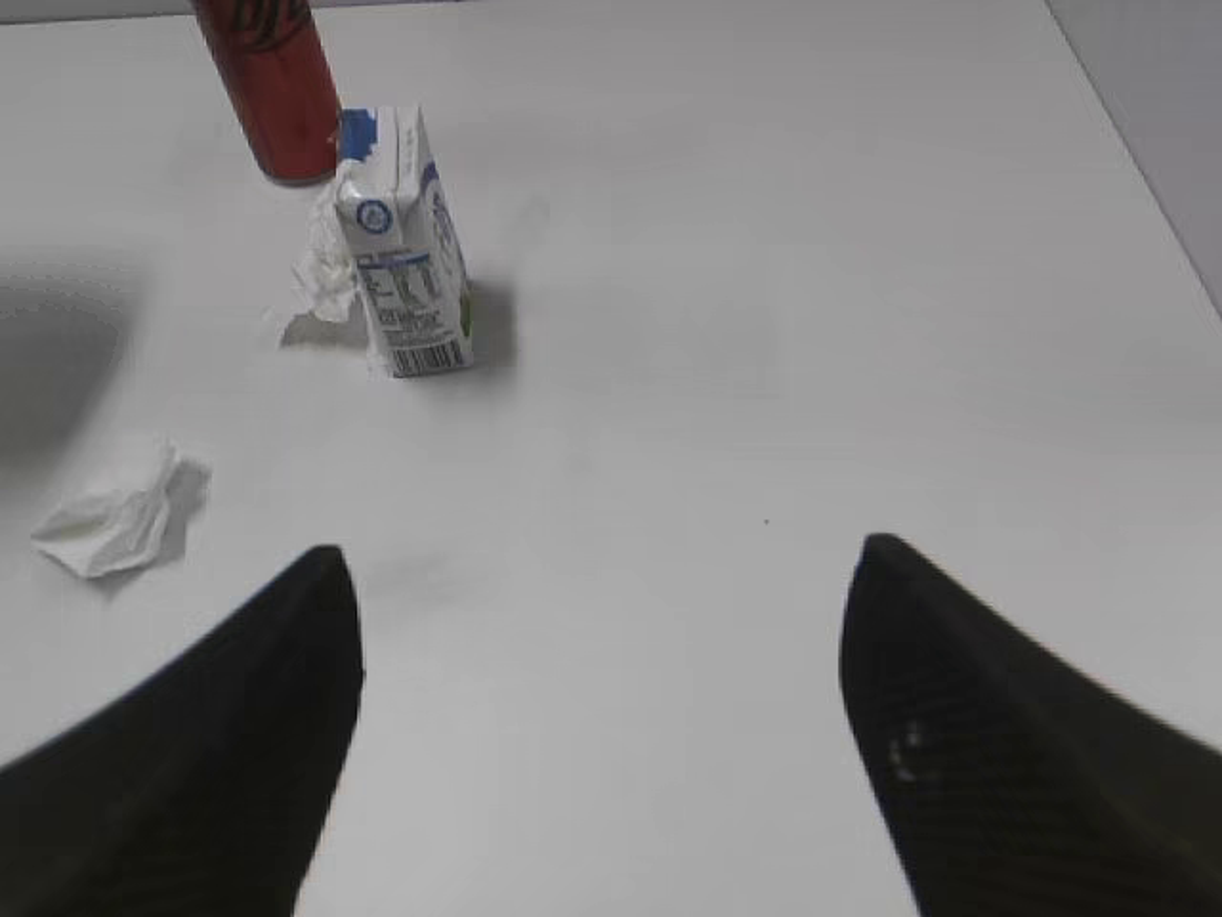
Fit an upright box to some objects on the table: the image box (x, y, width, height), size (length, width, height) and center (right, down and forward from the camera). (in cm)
1. crumpled white tissue: [32, 436, 149, 143]; [5.8, 4.0, 2.9]; [-19.8, 2.3, 38.9] cm

